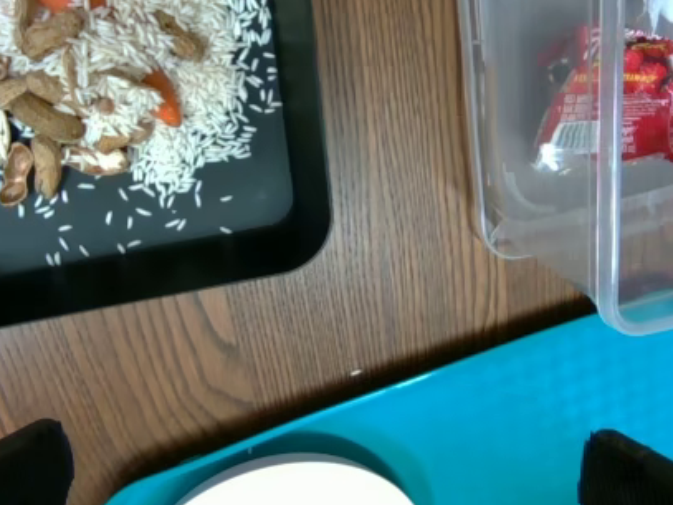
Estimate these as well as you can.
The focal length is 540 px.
farther from camera: point x=219, y=272 or point x=649, y=336?
(A) point x=649, y=336
(B) point x=219, y=272
(A)

Tell me how far into the scene point x=430, y=242 sits, measured from the camera.
(A) 30 cm
(B) 97 cm
(C) 17 cm
(D) 54 cm
(A)

Camera-wise, point x=129, y=27 or point x=133, y=320, which is closer?
(A) point x=133, y=320
(B) point x=129, y=27
(B)

